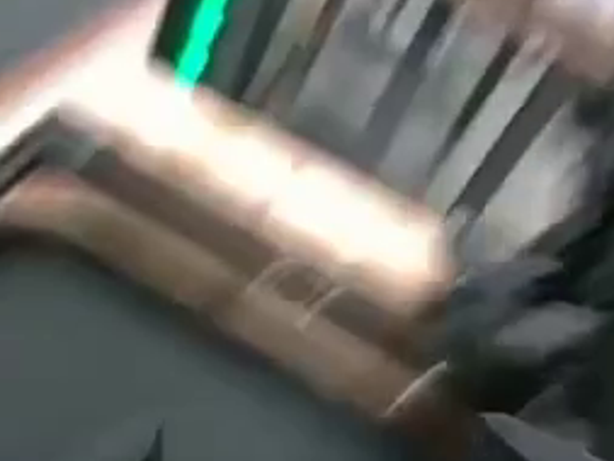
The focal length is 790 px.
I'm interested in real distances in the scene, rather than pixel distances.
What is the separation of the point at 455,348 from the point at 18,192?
304 millimetres

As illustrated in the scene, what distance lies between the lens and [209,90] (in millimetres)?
2020

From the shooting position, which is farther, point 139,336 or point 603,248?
point 139,336

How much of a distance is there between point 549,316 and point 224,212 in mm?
296

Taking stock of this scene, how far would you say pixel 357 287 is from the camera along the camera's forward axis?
581 mm

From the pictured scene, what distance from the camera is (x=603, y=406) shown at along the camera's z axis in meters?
0.313

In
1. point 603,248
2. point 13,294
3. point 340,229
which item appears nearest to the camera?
point 603,248

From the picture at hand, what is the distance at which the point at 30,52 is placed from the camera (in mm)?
2241

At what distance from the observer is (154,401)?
17.72 inches

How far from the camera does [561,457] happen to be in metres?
0.090

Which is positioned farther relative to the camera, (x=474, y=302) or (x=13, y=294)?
(x=13, y=294)

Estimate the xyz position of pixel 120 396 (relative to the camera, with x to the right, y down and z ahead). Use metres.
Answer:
(-0.109, 0.096, 0.443)

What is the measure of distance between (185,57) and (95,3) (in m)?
0.698

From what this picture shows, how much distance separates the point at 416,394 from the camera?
1.707 feet

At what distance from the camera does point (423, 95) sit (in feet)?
7.746

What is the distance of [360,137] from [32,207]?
6.524 ft

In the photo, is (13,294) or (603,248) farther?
(13,294)

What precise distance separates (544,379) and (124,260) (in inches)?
11.35

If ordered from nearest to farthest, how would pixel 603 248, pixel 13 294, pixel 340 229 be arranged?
pixel 603 248
pixel 13 294
pixel 340 229

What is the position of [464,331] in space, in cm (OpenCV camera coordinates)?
(7.1, 4.6, 35.6)

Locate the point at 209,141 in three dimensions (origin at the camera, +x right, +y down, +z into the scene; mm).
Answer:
(-81, -72, 657)

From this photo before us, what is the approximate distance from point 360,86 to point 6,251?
6.745ft

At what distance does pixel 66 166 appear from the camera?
0.548 meters
